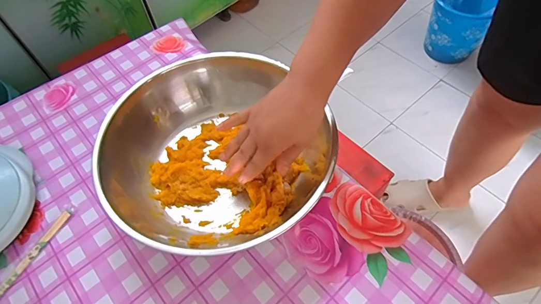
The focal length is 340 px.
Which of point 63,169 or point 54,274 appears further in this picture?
point 63,169

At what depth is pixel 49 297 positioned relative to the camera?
0.42 meters

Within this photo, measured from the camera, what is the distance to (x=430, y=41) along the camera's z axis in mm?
1306

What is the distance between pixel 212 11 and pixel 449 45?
0.93 meters

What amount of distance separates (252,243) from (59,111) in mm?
446

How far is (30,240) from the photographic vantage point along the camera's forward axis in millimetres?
462

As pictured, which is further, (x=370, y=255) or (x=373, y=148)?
(x=373, y=148)

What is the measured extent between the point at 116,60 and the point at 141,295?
1.463 feet

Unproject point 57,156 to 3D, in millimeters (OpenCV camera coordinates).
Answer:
(-338, 7, 542)

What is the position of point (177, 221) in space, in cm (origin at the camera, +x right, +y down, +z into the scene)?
(-12.9, 9.6, 47.2)

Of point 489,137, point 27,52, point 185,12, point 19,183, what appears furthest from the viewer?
point 185,12

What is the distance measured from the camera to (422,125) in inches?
46.82

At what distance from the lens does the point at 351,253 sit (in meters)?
0.43

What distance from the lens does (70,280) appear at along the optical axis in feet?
1.42

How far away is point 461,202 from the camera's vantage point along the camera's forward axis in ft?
3.22

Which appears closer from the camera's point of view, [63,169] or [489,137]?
[63,169]

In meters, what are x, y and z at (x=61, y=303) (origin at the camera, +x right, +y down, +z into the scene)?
(-0.256, 0.185, 0.417)

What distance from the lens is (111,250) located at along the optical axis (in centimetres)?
45.1

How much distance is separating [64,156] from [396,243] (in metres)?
0.51

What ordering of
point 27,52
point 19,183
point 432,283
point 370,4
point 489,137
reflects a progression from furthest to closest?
1. point 27,52
2. point 489,137
3. point 19,183
4. point 432,283
5. point 370,4

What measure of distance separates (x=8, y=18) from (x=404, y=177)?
4.088ft

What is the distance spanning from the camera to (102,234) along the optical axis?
46.3 cm

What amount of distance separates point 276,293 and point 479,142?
1.820 ft
